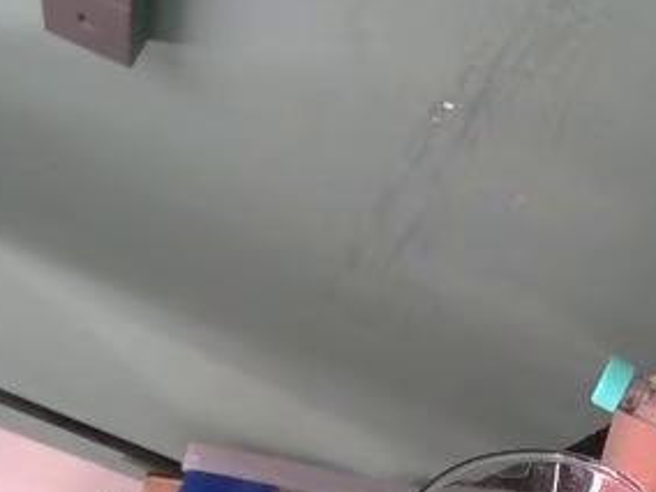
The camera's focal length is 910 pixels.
Of point [276, 361] and point [610, 241], the one nearer the lens is point [610, 241].
Of point [645, 45] and point [271, 234], the one nearer the lens is point [645, 45].
Of point [54, 167] and point [345, 396], the one nearer the lens is point [54, 167].
In camera coordinates, point [363, 243] has a depth of 111.6cm.
Going straight from point [645, 45] to point [54, 167] covers 81.4cm.
As the crow flies, point [271, 234] to point [363, 243] is 13.2cm.
